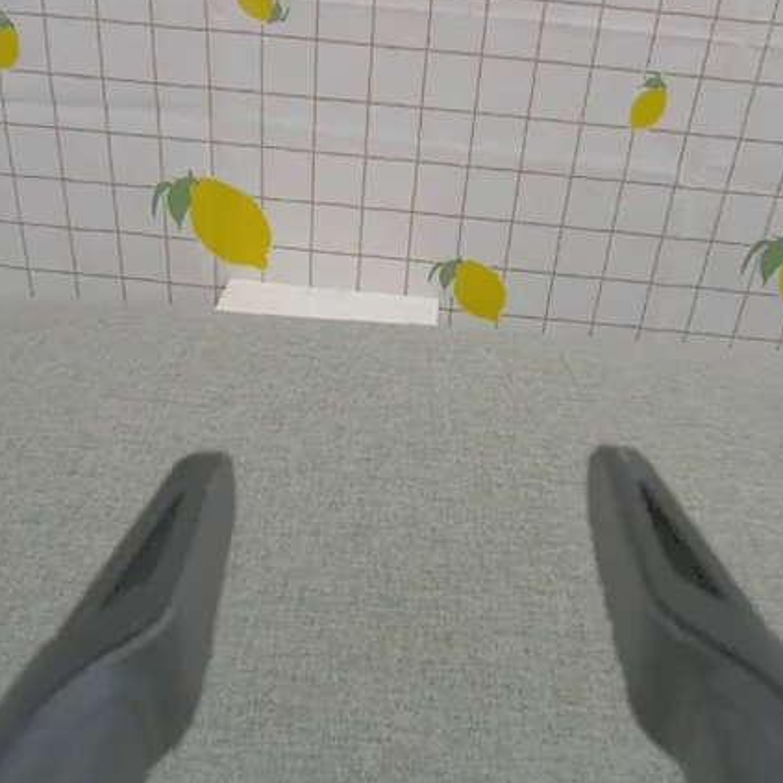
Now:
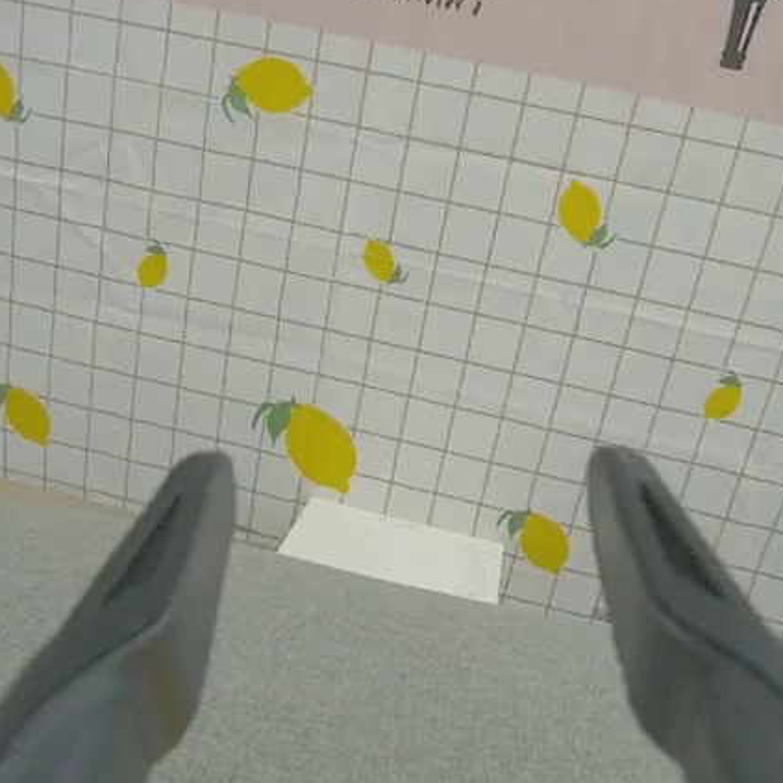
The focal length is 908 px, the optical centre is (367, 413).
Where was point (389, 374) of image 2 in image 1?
[289, 130]
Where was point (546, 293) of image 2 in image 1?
[446, 9]
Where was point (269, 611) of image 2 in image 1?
[153, 356]
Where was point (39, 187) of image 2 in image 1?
out of view
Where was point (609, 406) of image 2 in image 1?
[530, 130]
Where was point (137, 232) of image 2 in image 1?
out of view
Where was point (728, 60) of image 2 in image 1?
out of view
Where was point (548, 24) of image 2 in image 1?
out of view
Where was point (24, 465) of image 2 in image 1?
out of view
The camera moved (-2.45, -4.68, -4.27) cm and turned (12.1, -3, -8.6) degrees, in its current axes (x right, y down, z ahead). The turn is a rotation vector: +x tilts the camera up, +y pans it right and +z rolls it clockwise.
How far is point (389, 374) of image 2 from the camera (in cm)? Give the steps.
In image 1: (289, 130)
Lens distortion: small
With the camera's turn undone = (289, 130) rotated by (-12.1, 3, 8.6) degrees = (366, 325)
Disparity in y = 325 - 374 = -49 px
Pixels from centre = 325 - 413 = -88 px
Depth = (focal length · move down - pixels from centre · move ahead) / disparity = (908 · (-4.68) - (-88) · (-4.27)) / (-49) = (-4249.44 - 375.76) / (-49) = -4625.2 / (-49) = 94.4 cm
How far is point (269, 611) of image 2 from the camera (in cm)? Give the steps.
In image 1: (153, 356)
Lens distortion: small
With the camera's turn undone = (153, 356) rotated by (-12.1, 3, 8.6) degrees = (198, 520)
Disparity in y = 520 - 611 = -91 px
Pixels from centre = 520 - 413 = 107 px
Depth = (focal length · move down - pixels from centre · move ahead) / disparity = (908 · (-4.68) - 107 · (-4.27)) / (-91) = (-4249.44 - (-456.89)) / (-91) = -3792.55 / (-91) = 41.7 cm
